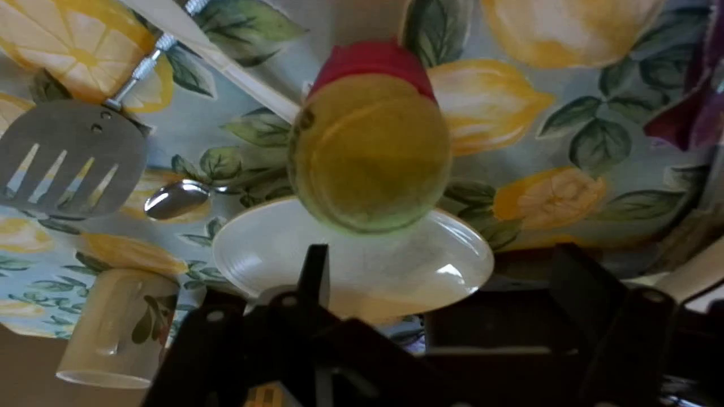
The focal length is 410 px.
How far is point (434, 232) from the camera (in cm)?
30.1
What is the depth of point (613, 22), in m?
0.175
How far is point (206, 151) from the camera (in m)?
0.253
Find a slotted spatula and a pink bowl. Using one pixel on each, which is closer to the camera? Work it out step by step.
Slotted spatula: at (74, 161), depth ≈ 23.5 cm
Pink bowl: at (375, 61), depth ≈ 15.5 cm
Compare the depths: 15.5 < 23.5
Closer to the camera: pink bowl
